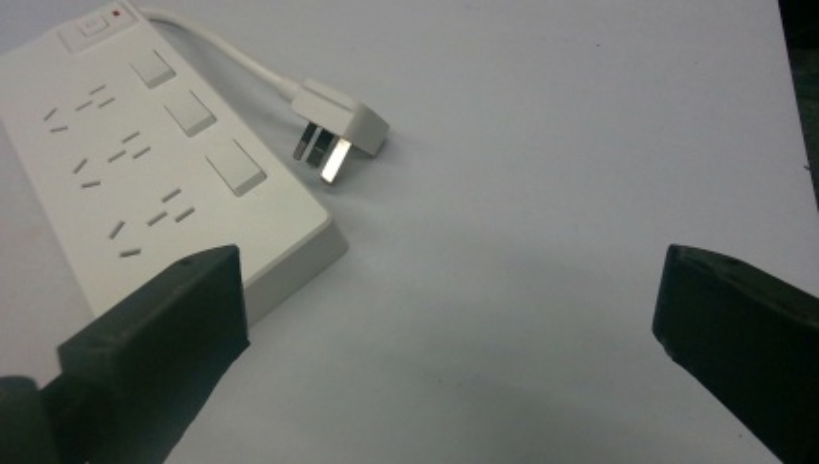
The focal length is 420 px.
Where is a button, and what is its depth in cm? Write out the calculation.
Pixel: (234, 165)
Endpoints: (222, 178), (249, 156)
Size in the image = sqrt((249 - 222)^2 + (178 - 156)^2) = 35 px
Actual size ≈ 1.4 cm
Depth = focal length * actual size / size in the image = 420 * 1.4 / 35 = 16.8 cm
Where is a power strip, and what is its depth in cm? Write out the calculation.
Pixel: (161, 182)
Endpoints: (61, 242), (230, 110)
Size in the image = sqrt((230 - 61)^2 + (242 - 110)^2) = 214 px
Actual size ≈ 8.4 cm
Depth = focal length * actual size / size in the image = 420 * 8.4 / 214 = 16.5 cm
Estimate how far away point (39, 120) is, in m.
0.197
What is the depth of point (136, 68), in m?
0.209
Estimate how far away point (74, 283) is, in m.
0.179
